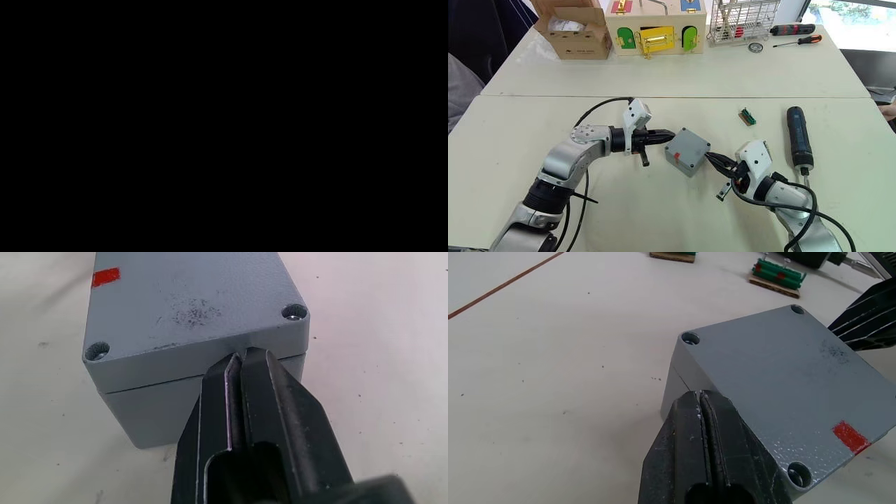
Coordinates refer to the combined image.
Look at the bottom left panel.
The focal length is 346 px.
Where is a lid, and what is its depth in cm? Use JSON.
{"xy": [193, 278], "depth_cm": 11.7}
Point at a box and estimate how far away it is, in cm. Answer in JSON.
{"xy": [149, 410], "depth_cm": 11.9}
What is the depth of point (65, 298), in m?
0.220
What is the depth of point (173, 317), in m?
0.106
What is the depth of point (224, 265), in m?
0.121
